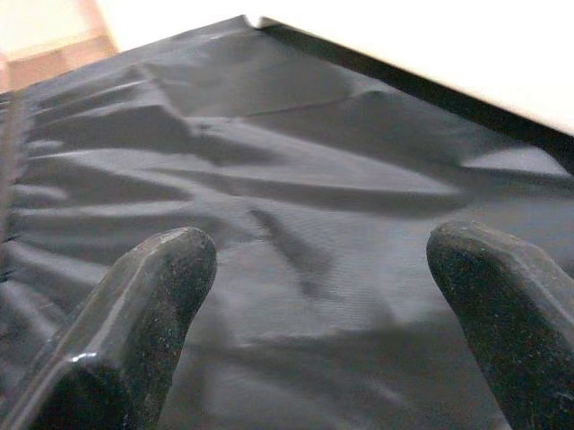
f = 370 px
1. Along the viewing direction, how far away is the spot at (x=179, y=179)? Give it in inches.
10.5 in
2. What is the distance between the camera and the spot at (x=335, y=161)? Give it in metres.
0.248 m
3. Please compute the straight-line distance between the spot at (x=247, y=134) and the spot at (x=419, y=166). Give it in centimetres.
13.5 cm
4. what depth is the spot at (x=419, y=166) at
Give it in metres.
0.228 m
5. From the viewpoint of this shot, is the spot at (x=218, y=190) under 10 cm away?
no
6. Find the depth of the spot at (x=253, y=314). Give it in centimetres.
18.1 cm
